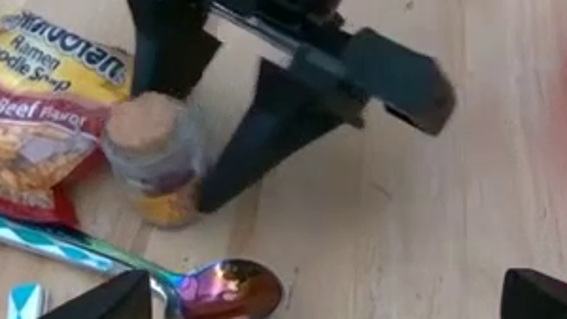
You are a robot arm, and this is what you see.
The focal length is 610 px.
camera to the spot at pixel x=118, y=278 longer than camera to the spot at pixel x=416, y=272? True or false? false
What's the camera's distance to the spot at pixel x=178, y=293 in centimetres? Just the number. 24.9
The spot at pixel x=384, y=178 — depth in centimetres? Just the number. 28.5
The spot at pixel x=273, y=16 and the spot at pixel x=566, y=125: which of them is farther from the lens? spot at pixel x=566, y=125
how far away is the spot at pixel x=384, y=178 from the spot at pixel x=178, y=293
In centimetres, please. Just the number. 10.8
